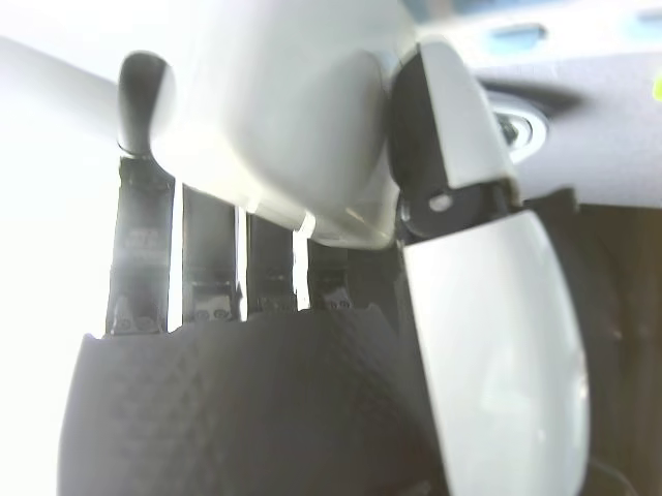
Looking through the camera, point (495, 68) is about 18.2 centimetres away.
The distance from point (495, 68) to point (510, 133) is 4.7 centimetres.
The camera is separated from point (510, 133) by 21.3 centimetres.
